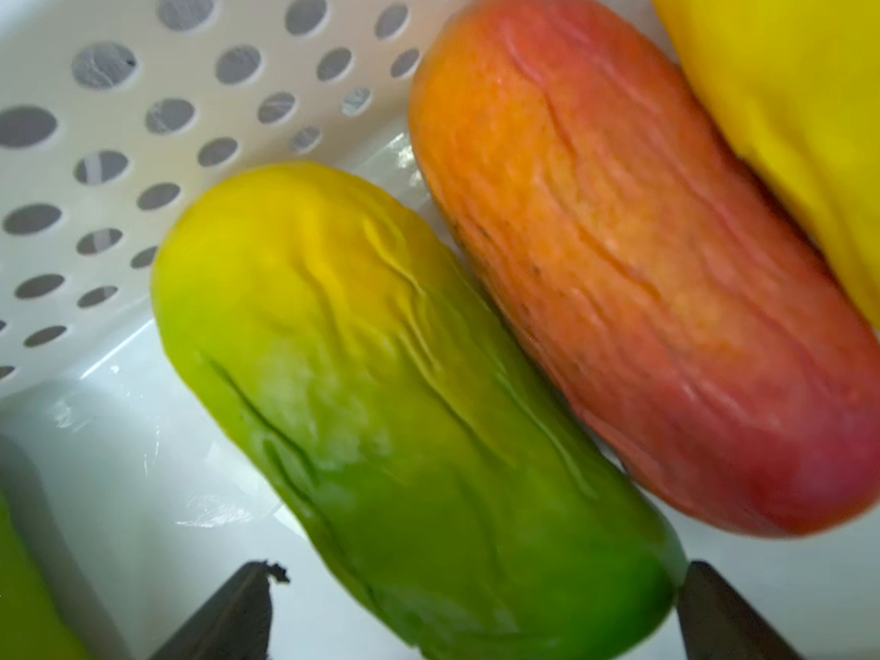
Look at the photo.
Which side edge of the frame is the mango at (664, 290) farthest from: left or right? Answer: left
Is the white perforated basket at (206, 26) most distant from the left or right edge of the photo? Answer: right
